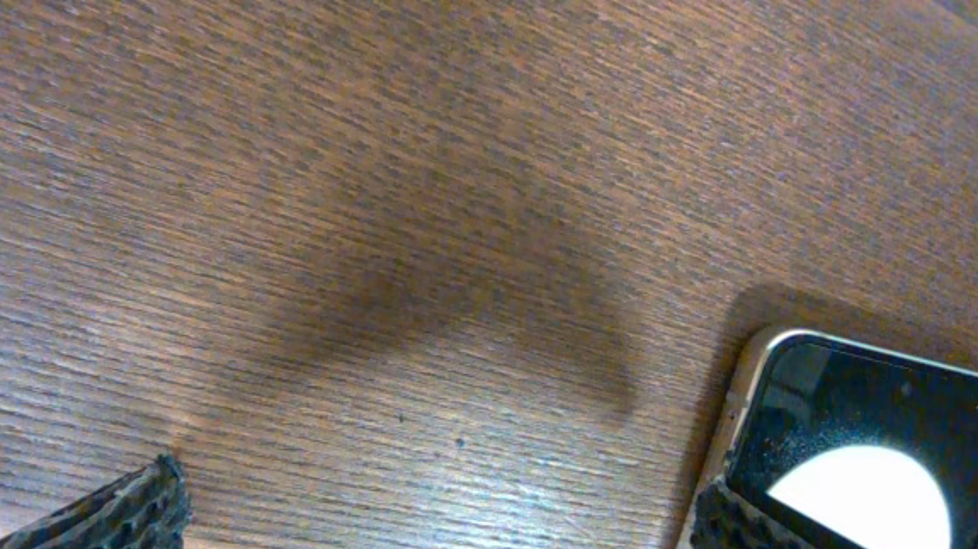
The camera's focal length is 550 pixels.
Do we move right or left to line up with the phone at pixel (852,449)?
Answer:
right
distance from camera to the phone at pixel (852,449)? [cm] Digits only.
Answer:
12.1
